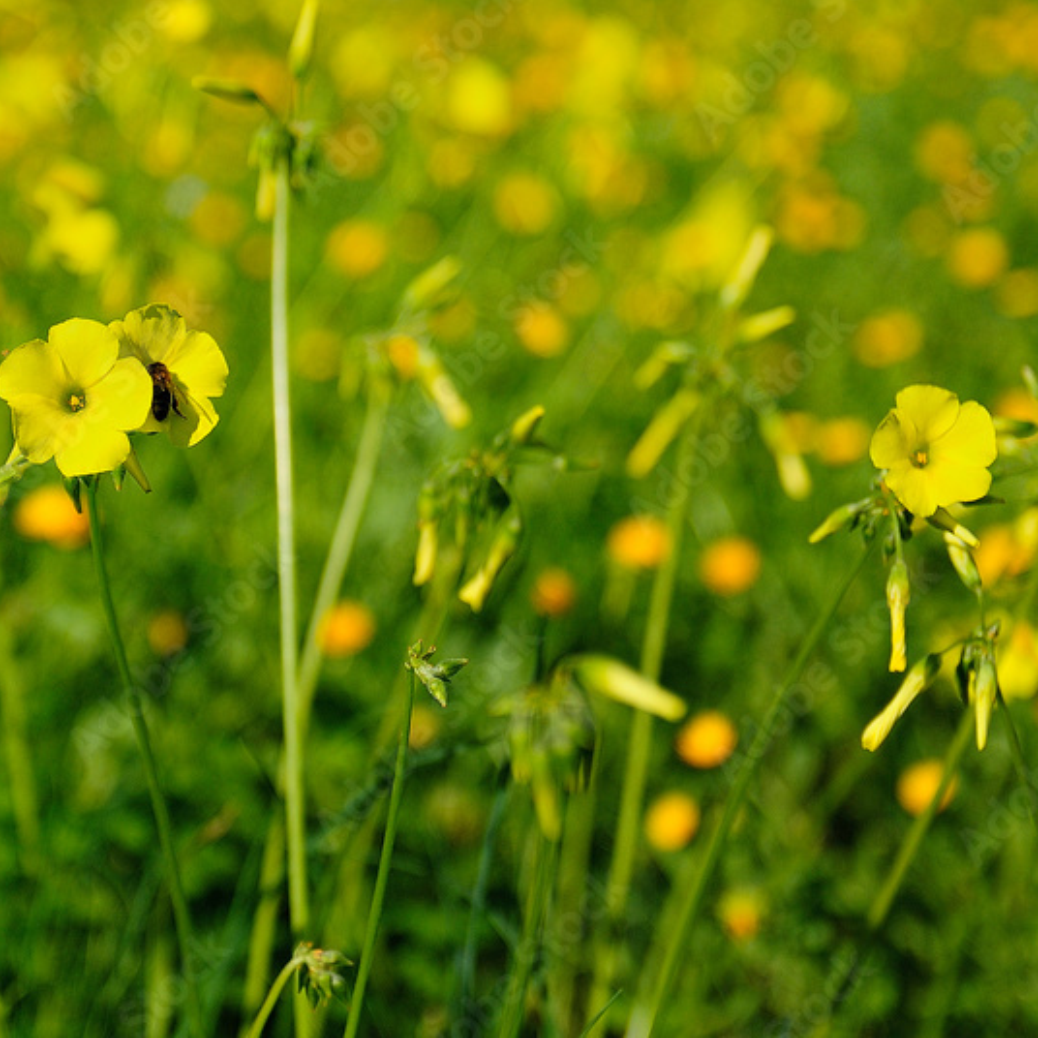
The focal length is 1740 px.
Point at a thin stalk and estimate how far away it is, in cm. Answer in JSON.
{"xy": [289, 549], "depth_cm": 44.9}
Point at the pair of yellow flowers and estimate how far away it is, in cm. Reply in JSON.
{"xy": [111, 388], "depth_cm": 38.7}
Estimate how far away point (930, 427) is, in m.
0.40
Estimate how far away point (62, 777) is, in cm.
65.3
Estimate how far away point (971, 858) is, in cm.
61.7
